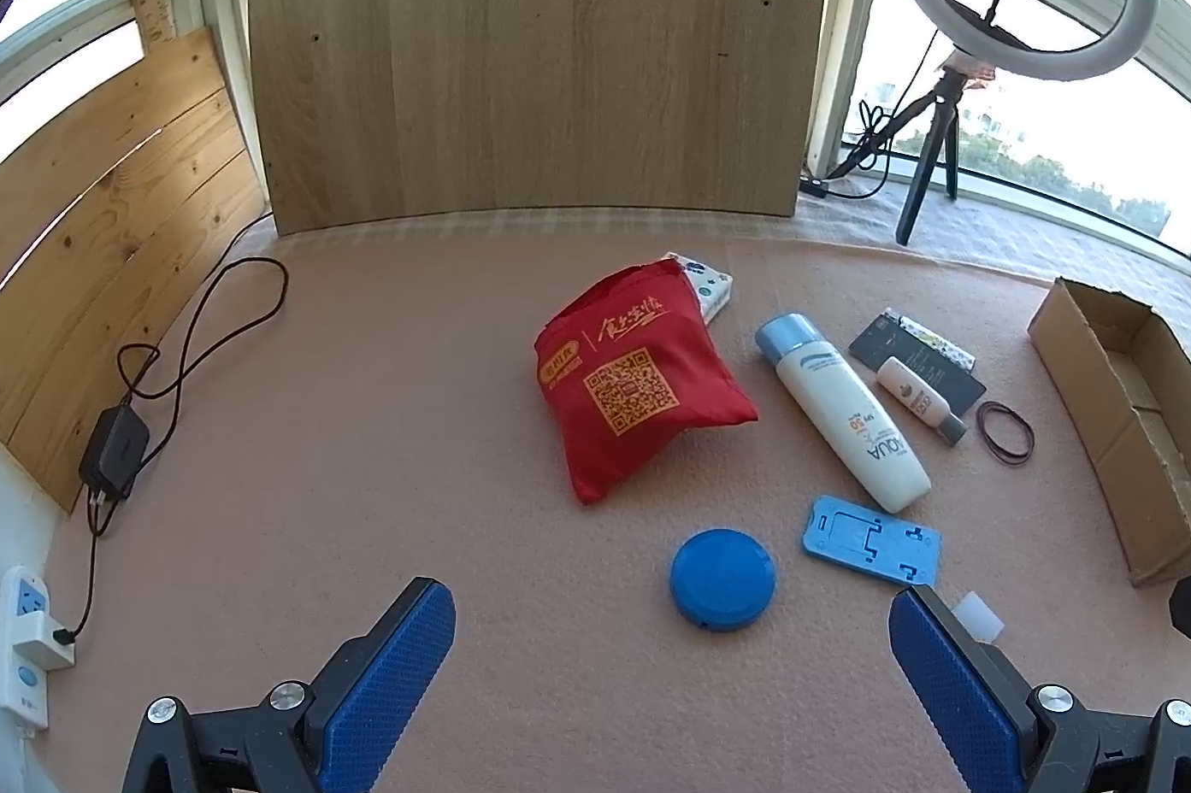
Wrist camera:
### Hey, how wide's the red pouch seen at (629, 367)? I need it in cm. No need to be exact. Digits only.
9

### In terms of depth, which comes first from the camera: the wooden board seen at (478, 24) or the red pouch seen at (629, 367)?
red pouch

